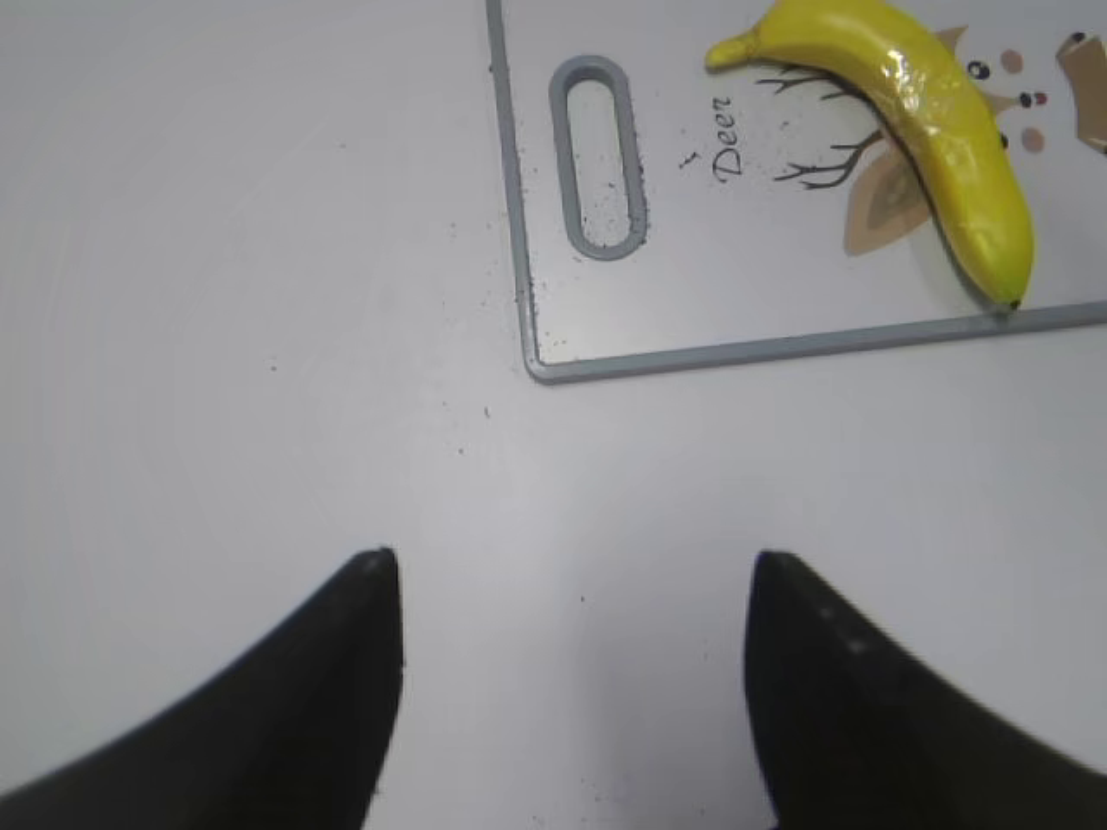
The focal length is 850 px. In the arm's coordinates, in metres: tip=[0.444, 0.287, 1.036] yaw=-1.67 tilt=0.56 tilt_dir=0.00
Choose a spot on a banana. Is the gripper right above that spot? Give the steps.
Banana: at (862, 42)
Where the gripper would land: (600, 578)
Error right in the image ≈ 0.121 m
Error up in the image ≈ 0.243 m
Image right, in the arm's axes = (cos(yaw), sin(yaw)) = (cos(-1.67), sin(-1.67)) = (-0.099, -0.995)
Image up, in the arm's axes = (-sin(yaw), cos(yaw)) = (0.995, -0.099)
Move = error right · image right + error up · image up = 0.121 · (-0.099, -0.995) + 0.243 · (0.995, -0.099) = (0.230, -0.144) m
Goal = tip + move = (0.444, 0.287) + (0.230, -0.144) = (0.674, 0.143) m
Distance to move = √(0.230² + (-0.144)²) = 0.271 m
Lined up (within 0.02 m)? 0.271 ≥ 0.02, so no
